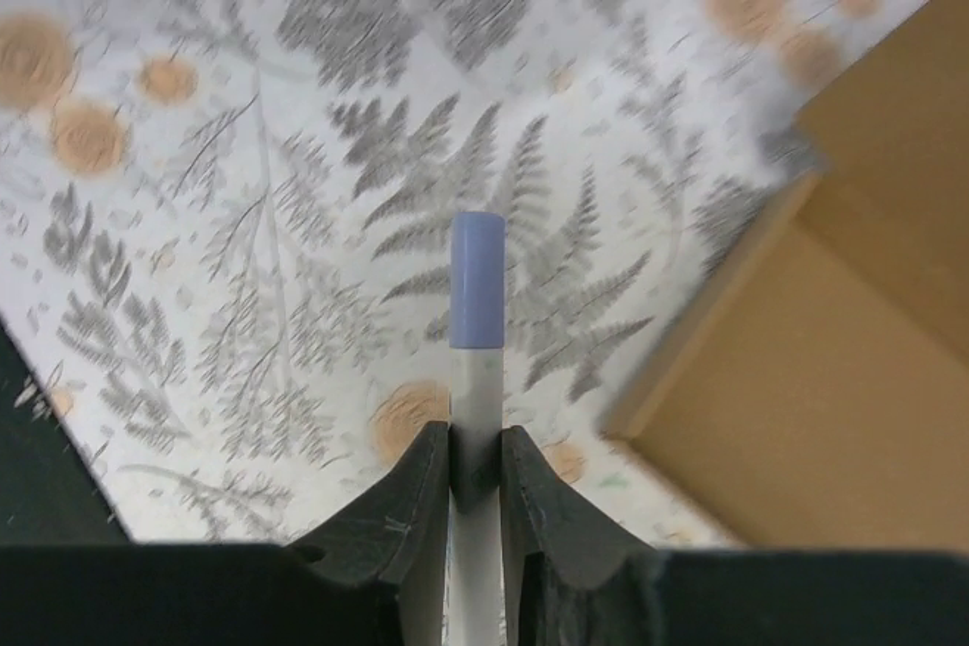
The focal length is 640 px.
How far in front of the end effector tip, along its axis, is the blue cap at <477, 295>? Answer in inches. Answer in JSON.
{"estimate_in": 0.8}
